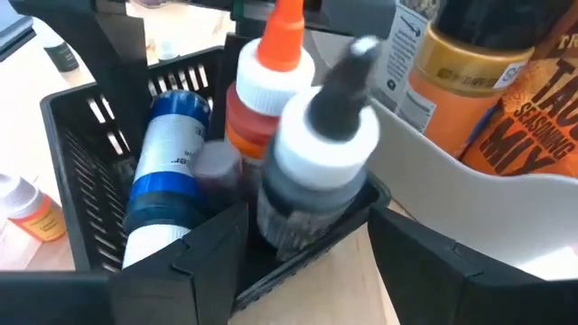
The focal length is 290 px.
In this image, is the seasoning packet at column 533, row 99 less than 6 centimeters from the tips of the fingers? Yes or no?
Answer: no
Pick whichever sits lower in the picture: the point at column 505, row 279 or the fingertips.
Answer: the point at column 505, row 279
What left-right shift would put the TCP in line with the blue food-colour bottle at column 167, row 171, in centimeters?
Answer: left: 6
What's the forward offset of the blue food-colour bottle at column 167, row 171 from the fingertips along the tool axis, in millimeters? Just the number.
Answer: 17
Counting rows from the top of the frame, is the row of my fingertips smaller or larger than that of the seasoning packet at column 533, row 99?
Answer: larger
